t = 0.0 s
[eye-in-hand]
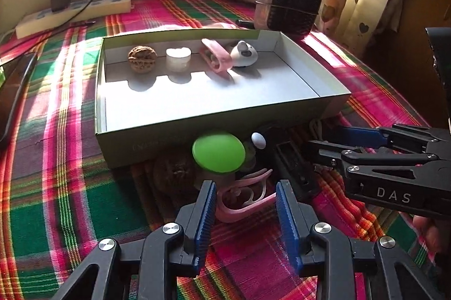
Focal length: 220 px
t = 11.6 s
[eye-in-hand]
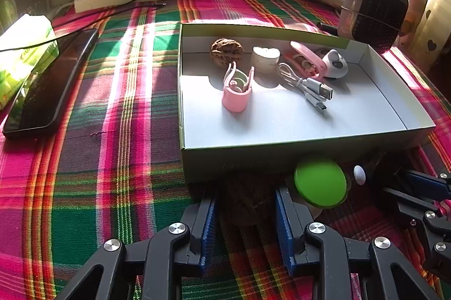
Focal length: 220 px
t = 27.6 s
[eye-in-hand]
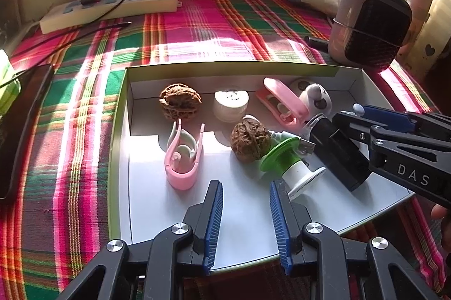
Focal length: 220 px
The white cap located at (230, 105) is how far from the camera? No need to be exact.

16 cm

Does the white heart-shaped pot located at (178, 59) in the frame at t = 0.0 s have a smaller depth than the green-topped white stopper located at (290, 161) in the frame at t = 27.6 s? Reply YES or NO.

NO

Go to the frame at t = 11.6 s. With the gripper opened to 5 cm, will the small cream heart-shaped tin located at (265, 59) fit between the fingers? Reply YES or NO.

YES

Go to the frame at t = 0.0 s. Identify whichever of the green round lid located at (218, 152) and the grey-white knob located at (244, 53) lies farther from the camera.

the grey-white knob

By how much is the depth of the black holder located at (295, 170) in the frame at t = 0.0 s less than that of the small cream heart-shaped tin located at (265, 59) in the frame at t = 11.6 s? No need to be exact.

5 cm

